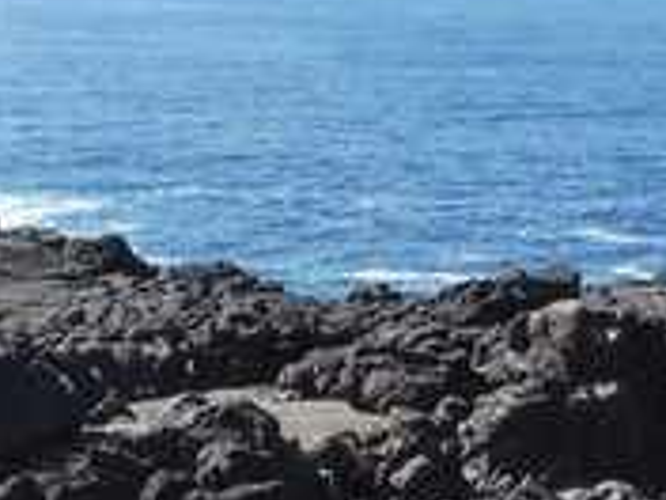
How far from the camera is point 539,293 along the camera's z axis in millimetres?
48797

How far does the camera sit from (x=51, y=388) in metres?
31.4

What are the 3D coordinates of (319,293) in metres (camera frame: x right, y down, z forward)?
(-0.33, 1.08, 77.43)

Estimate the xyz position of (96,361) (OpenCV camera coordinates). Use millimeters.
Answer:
(-3280, 1546, 42919)

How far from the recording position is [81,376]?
127 ft

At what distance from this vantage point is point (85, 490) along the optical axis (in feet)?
88.5

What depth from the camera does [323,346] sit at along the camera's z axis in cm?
4690

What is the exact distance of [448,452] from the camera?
1335 inches

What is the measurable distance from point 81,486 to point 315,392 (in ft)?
55.7

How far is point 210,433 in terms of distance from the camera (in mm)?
31180

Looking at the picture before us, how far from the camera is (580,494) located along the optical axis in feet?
80.0

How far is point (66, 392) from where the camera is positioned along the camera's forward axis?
1238 inches

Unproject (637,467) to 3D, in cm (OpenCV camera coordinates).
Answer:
(331, 236, 3368)
